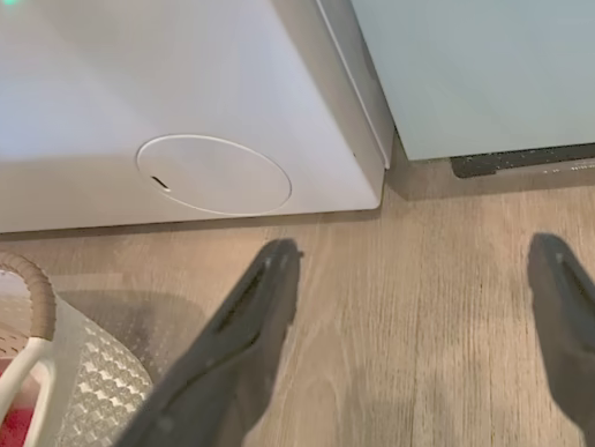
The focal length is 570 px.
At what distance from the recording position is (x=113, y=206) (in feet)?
1.682

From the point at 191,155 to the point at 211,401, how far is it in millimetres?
355

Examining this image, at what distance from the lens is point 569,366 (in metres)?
0.079

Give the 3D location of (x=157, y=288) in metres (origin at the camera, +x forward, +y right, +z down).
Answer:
(0.533, -0.118, 0.055)

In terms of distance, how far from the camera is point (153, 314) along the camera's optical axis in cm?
52.0

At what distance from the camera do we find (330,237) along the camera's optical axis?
0.491m

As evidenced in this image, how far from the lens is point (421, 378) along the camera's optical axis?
40.2 cm

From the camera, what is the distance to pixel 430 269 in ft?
1.441

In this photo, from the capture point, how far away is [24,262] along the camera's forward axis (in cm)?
38.0

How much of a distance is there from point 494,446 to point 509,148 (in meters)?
0.194

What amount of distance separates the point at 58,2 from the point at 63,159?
0.561 ft

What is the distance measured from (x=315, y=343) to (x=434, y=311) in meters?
0.095

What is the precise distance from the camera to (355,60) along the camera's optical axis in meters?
0.334

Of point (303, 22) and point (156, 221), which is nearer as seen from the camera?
point (303, 22)

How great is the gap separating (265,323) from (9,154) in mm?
428

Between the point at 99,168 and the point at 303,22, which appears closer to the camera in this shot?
the point at 303,22

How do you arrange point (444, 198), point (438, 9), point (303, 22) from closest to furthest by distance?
point (438, 9)
point (303, 22)
point (444, 198)

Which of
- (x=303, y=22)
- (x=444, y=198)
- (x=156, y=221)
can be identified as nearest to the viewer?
(x=303, y=22)

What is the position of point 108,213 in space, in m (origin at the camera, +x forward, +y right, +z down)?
(0.527, -0.159, -0.010)

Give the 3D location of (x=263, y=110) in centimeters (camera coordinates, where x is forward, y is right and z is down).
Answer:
(35.6, -2.0, -7.0)

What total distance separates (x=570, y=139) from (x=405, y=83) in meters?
0.120

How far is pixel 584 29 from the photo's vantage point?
0.853 ft
